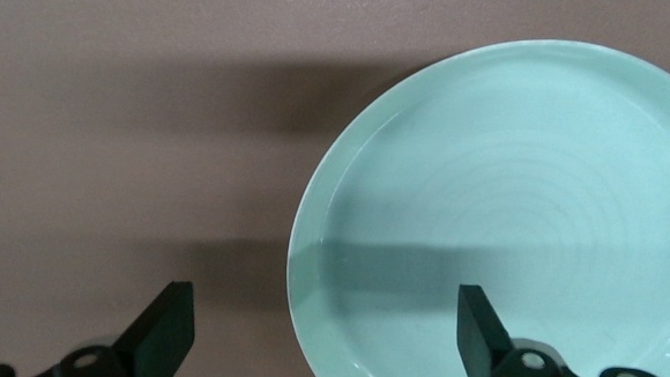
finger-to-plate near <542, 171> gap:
9.8 cm
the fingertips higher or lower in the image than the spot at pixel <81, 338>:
higher
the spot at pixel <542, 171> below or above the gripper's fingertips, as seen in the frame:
above
